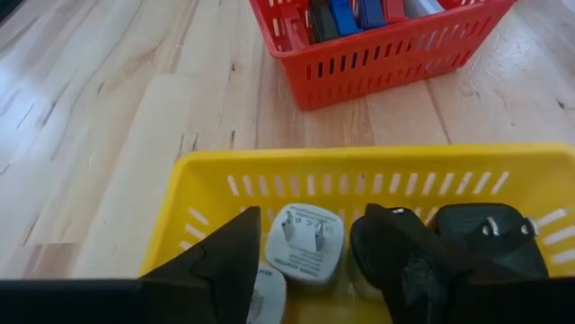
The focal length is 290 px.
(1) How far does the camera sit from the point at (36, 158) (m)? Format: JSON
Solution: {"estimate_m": 0.210}
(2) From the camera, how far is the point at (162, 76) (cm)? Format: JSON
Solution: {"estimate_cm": 25.0}
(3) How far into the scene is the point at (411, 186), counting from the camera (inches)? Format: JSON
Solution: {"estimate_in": 4.7}
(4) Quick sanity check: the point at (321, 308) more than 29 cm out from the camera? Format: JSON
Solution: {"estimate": false}
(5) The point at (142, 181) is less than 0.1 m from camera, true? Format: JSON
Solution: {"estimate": false}
